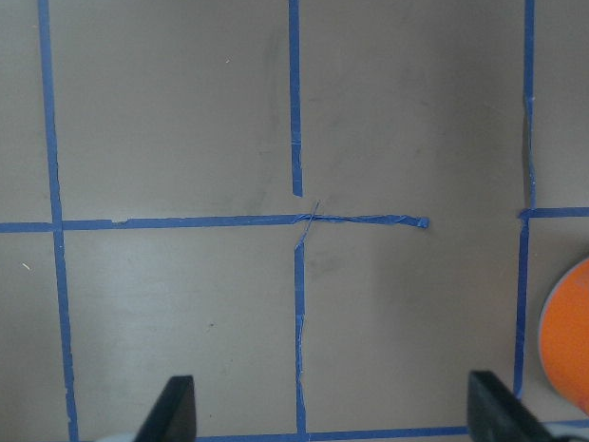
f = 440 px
Report the depth value at pixel (167, 240).
A) 1.695 meters
B) 0.873 meters
C) 0.450 meters
-> C
What's the z-distance of pixel (77, 50) from the camera?
A) 0.429 meters
B) 0.198 meters
-> A
distance camera pixel (446, 311)
A) 0.061 meters
B) 0.237 meters
C) 0.466 meters
D) 0.121 meters
-> C
Say the depth of pixel (501, 32).
A) 1.180 meters
B) 0.268 meters
C) 0.439 meters
D) 0.720 meters
-> C
How far back from the lens is pixel (356, 39)?
A) 1.253 meters
B) 0.436 meters
C) 0.257 meters
D) 0.739 meters
-> B
Where along the depth axis is pixel (365, 174), counting from the camera?
A) 0.221 meters
B) 0.054 meters
C) 0.109 meters
D) 0.449 meters
-> D
